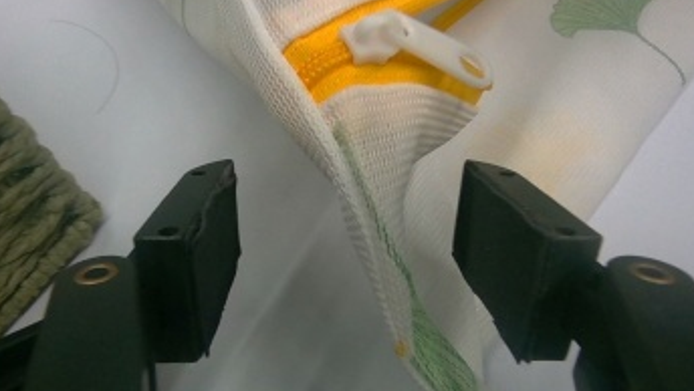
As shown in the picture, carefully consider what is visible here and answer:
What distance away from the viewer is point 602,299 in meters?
0.07

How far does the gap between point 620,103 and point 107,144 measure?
18.0 centimetres

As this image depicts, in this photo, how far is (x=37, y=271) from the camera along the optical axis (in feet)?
0.36

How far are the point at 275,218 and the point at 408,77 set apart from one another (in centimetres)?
6.1

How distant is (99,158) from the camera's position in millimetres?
139

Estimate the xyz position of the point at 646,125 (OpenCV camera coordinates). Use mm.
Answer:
(105, -24, 161)

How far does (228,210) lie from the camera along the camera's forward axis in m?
0.09

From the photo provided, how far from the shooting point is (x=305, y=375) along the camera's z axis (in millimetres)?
110

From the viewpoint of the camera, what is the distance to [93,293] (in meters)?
0.06

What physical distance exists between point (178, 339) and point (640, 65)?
0.614 feet

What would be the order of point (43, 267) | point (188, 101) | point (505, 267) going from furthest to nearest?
point (188, 101) → point (43, 267) → point (505, 267)

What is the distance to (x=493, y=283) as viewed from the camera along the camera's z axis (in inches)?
3.30

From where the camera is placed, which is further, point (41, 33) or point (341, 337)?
point (41, 33)

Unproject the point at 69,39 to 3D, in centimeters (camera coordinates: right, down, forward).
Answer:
(-10.9, -6.2, 16.6)

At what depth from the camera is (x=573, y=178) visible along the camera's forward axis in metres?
0.14

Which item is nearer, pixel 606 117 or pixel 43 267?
pixel 43 267

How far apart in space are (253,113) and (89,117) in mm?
57

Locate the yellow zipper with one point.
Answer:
(368, 57)
